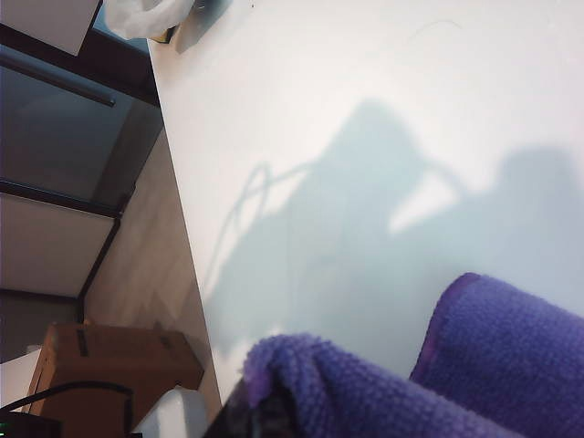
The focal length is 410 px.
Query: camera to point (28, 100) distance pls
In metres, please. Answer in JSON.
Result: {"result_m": 2.669}
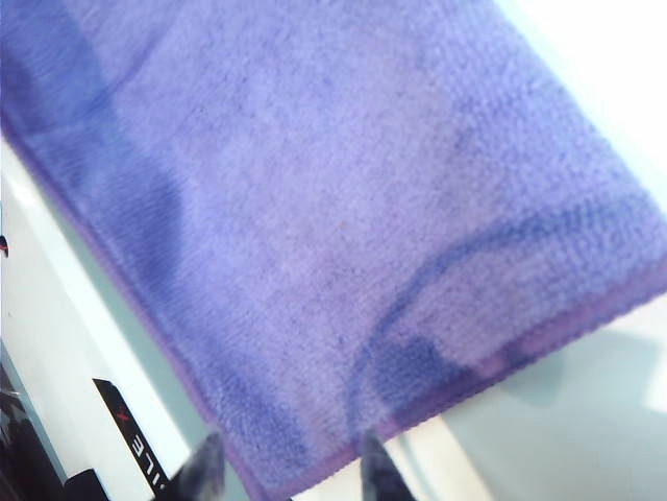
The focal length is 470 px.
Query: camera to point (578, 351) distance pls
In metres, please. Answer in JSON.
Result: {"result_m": 0.109}
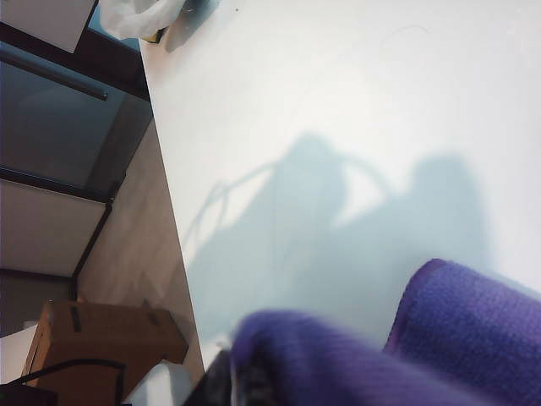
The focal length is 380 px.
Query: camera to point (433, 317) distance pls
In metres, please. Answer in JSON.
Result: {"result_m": 0.137}
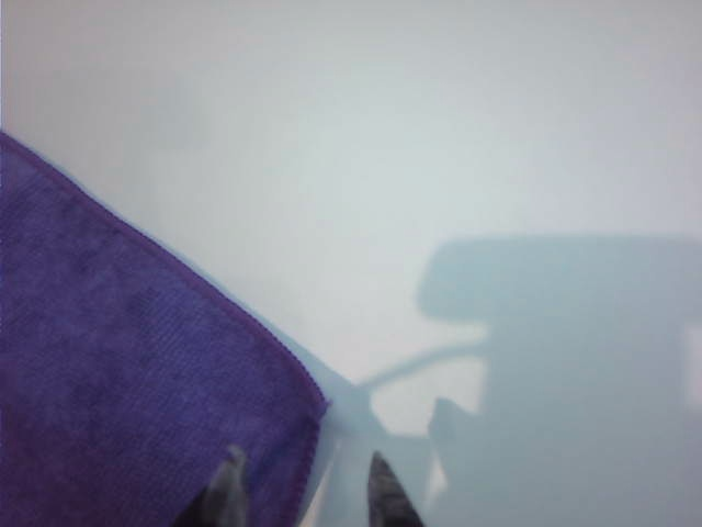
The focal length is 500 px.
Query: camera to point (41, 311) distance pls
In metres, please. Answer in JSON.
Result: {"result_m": 0.175}
